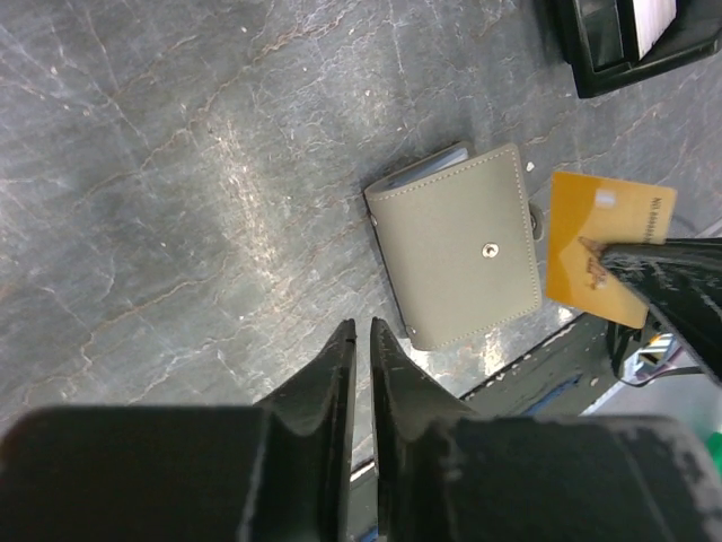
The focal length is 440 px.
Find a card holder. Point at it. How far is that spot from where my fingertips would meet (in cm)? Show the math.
Where the fingertips would meet: at (361, 330), depth ≈ 14.9 cm
Card holder: at (455, 226), depth ≈ 22.4 cm
Ahead = object depth - fingertip depth = 22.4 - 14.9 = 7.5 cm
Right of the fingertips ≈ 4.6 cm
Down from the fingertips ≈ -4.3 cm
Straight-line distance = √(ahead² + right² + down²) = √(7.5² + 4.6² + (-4.3)²) = 9.8 cm
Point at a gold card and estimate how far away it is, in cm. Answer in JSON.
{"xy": [598, 211], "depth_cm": 21.3}
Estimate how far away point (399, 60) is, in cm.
21.7
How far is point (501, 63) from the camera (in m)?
0.254
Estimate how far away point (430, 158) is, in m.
0.238
